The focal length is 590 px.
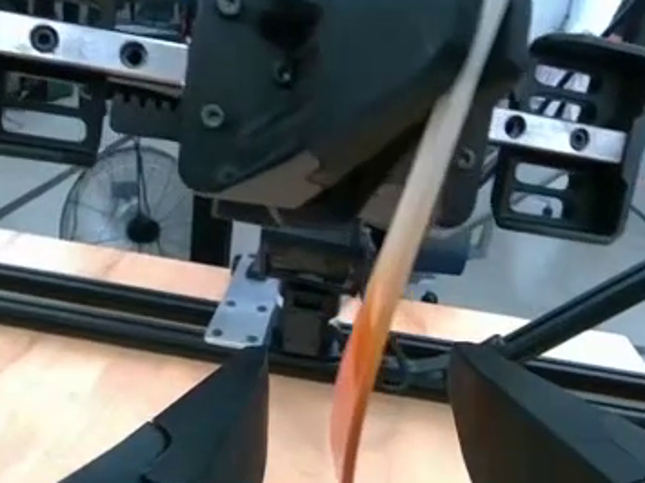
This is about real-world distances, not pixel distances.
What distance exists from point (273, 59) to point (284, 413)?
373 mm

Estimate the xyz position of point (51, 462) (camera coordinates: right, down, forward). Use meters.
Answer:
(-0.181, 0.147, 0.380)

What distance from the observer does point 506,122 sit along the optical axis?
17.0cm

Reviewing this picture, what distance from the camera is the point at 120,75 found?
143mm

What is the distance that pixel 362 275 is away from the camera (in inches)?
19.50

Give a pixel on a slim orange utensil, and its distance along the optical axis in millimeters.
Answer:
[389,282], 102 millimeters

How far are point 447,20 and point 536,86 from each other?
4.13 inches

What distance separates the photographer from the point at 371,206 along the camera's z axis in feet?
0.449

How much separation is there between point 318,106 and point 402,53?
0.072 feet

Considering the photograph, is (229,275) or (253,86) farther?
(229,275)

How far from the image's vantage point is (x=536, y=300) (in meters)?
2.582

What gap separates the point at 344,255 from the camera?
0.479 m

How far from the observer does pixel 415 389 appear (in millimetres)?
501

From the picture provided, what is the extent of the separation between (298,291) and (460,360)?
0.404m

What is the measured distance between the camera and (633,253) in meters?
3.332

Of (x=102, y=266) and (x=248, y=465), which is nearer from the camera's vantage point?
(x=248, y=465)

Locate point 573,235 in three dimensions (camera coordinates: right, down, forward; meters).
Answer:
(0.076, -0.002, 0.181)

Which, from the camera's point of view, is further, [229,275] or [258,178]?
[229,275]
